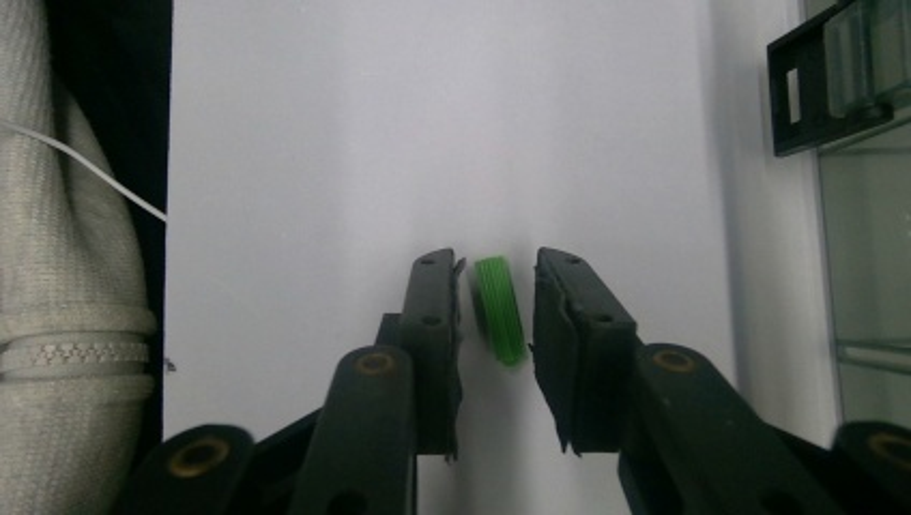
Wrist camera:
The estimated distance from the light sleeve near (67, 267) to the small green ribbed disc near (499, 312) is 13.1 centimeters.
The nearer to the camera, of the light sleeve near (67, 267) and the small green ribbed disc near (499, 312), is the small green ribbed disc.
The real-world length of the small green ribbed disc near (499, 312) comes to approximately 2.5 centimeters.
